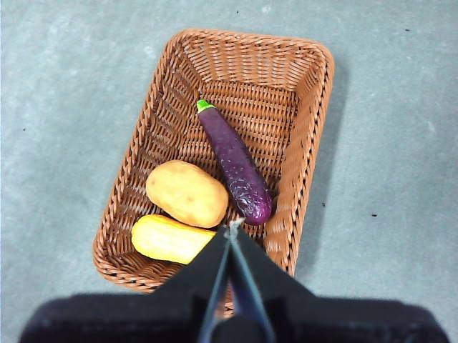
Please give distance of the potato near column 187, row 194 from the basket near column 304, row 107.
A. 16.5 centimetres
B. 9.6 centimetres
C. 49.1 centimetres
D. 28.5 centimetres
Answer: A
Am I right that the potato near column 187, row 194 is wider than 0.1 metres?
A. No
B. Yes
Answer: A
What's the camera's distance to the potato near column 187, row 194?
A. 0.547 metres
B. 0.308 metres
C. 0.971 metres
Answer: B
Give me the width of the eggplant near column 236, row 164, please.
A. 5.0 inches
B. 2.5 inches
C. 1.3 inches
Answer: C
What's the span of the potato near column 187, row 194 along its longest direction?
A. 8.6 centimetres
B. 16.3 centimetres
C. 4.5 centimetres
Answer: A
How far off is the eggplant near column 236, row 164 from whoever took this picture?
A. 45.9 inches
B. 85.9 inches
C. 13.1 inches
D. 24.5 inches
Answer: C
